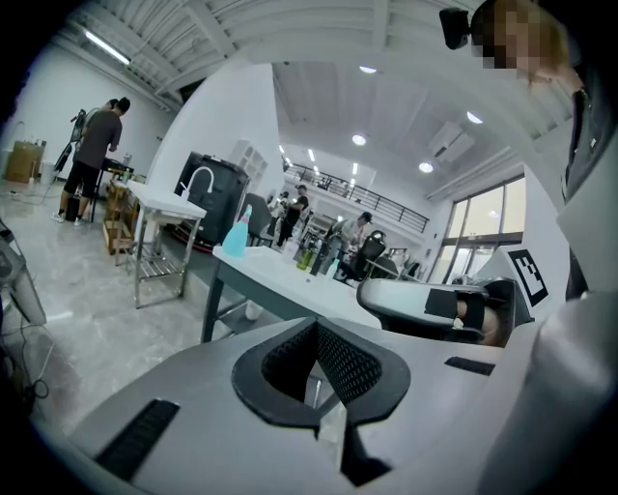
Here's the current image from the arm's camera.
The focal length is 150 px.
- Pixel (378,124) or pixel (435,227), which one's closer? Answer in a sentence.
- Pixel (378,124) is nearer.
- Tell me which of pixel (402,230) and pixel (393,319) is more distant from the lens. Answer in a sentence.
- Pixel (402,230) sits farther back.
- Tell me the distance from the camera to pixel (324,247). Answer in a sentence.
- I'd say 0.77 meters.
- Which one's nearer, pixel (366,124) or pixel (224,196)? Answer in a sentence.
- Pixel (224,196) is the nearer one.
